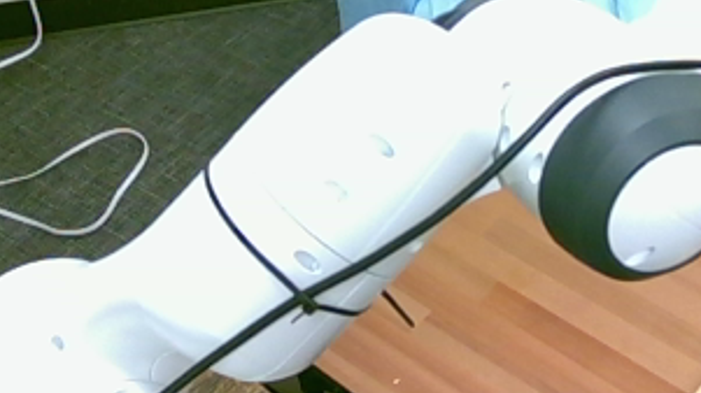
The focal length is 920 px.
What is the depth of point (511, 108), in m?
0.471
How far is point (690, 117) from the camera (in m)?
0.423
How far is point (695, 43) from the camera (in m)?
0.485
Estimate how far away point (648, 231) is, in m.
0.425
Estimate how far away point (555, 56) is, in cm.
46.4
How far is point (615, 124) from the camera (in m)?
0.421
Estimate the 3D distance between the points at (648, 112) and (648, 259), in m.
0.070
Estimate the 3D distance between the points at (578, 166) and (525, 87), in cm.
6.2
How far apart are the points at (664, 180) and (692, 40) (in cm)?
10.8
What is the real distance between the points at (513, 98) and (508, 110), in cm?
0.6
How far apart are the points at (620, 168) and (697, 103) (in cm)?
5.3
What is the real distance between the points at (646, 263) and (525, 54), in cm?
12.4
